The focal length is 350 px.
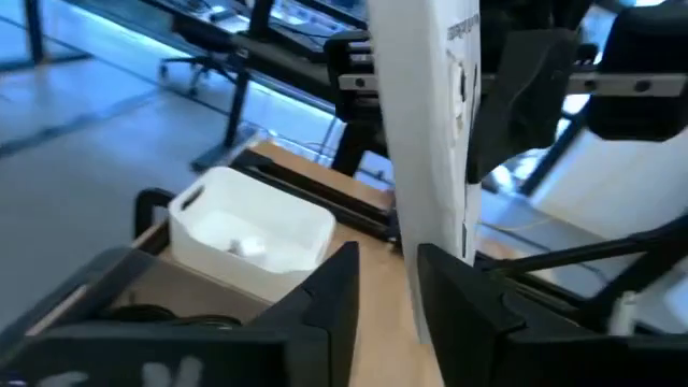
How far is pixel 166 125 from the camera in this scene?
91.29 inches

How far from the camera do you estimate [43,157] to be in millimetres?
1704

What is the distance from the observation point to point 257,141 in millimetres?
777

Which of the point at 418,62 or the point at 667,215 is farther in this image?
the point at 667,215

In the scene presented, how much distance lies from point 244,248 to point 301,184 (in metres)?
0.24

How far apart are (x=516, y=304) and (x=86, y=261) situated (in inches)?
66.11

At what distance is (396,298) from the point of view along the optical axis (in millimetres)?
552

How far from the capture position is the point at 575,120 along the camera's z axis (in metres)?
2.85

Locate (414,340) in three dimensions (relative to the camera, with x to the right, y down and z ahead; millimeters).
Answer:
(96, 204, 497)

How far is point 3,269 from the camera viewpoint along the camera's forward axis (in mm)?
1219

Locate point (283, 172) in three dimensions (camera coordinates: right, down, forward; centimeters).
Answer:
(-12.4, -4.9, 67.7)

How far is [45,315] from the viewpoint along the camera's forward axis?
11.29 inches

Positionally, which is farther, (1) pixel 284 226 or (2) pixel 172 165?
(2) pixel 172 165

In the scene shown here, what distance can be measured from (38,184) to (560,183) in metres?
3.49

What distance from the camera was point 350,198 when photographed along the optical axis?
2.323ft

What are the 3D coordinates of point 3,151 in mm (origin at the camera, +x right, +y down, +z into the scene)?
(-1634, -221, 1643)

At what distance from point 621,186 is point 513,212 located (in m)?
0.80

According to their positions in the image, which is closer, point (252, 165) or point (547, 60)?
point (547, 60)

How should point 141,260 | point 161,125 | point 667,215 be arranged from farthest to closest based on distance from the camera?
point 667,215 > point 161,125 > point 141,260

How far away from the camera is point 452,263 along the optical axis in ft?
0.29

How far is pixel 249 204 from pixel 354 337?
1.543 feet

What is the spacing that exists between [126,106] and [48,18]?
4.990 ft

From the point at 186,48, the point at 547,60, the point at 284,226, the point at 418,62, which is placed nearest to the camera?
the point at 418,62
